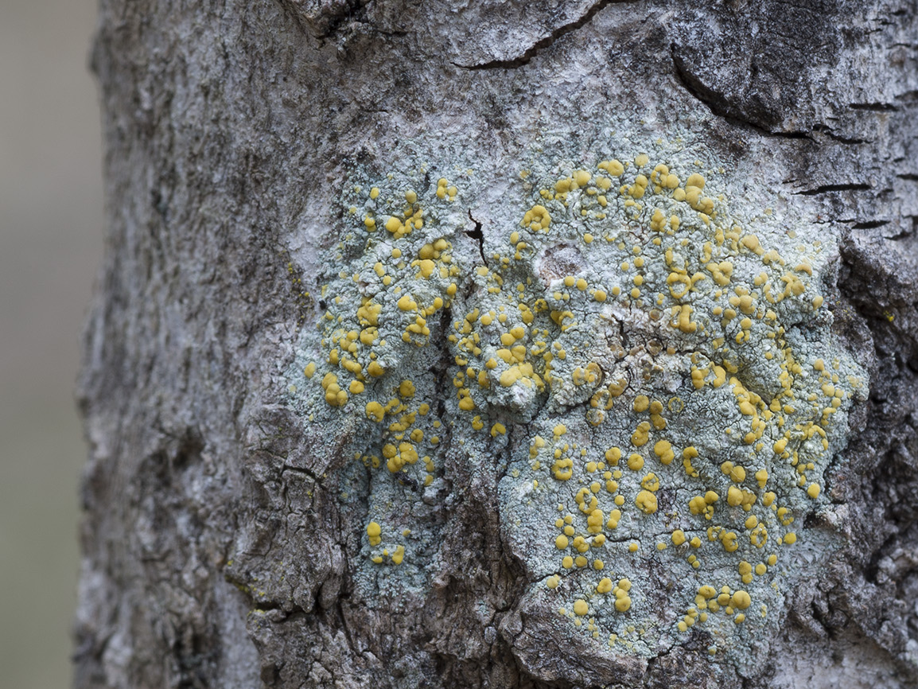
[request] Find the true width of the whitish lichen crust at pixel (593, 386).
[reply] approximately 1.5 inches
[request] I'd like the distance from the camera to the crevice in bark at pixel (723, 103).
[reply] approximately 2.7 inches
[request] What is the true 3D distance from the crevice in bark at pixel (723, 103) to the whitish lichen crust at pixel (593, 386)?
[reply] approximately 0.9 inches
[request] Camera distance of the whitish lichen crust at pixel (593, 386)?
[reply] approximately 2.7 inches
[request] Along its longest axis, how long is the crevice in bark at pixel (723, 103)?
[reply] approximately 0.4 inches
